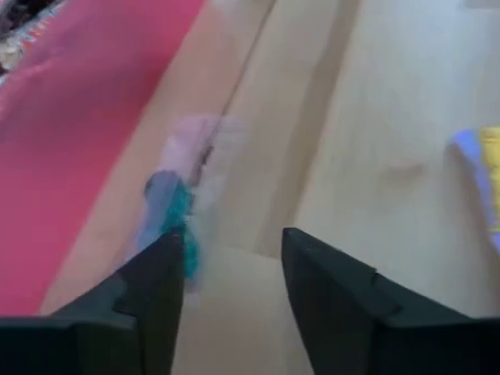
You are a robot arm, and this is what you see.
[request] Depth estimate for the tiny blue wrapped candy located at (169, 212), please.
[reply] 5.5 inches.
[request] Does the direction the gripper faces take it within 1.4 inches of the tiny blue wrapped candy located at (169, 212)?
[reply] Yes.
